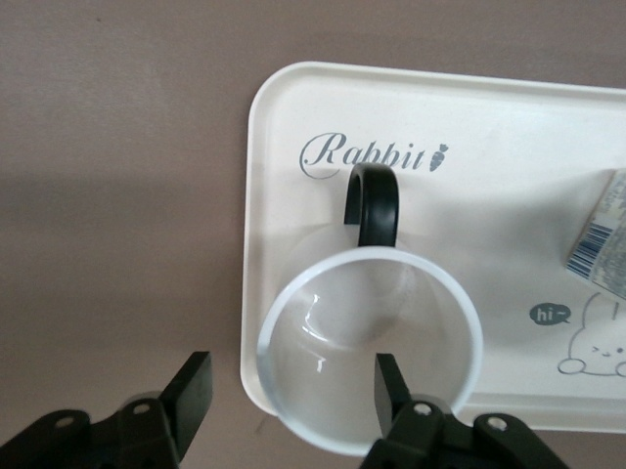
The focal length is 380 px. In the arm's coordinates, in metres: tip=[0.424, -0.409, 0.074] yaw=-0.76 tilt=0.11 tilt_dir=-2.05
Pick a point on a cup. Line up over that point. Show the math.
Cup: pixel (372, 343)
Spot straight below the gripper: (295, 312)
Error right in the picture ≈ 0.050 m
Error up in the picture ≈ -0.023 m
Picture right, in the arm's axes = (cos(yaw), sin(yaw)) = (cos(-0.76), sin(-0.76)) = (0.725, -0.689)
Picture up, in the arm's axes = (-sin(yaw), cos(yaw)) = (0.689, 0.725)
Move = error right * picture right + error up * picture up = 0.050 * (0.725, -0.689) + (-0.023) * (0.689, 0.725) = (0.020, -0.051) m
Target = tip + move = (0.424, -0.409) + (0.020, -0.051) = (0.444, -0.460) m
Distance to move = sqrt(0.020^2 + (-0.051)^2) = 0.055 m
Already lined up (within 0.02 m)? 0.055 >= 0.02, so no
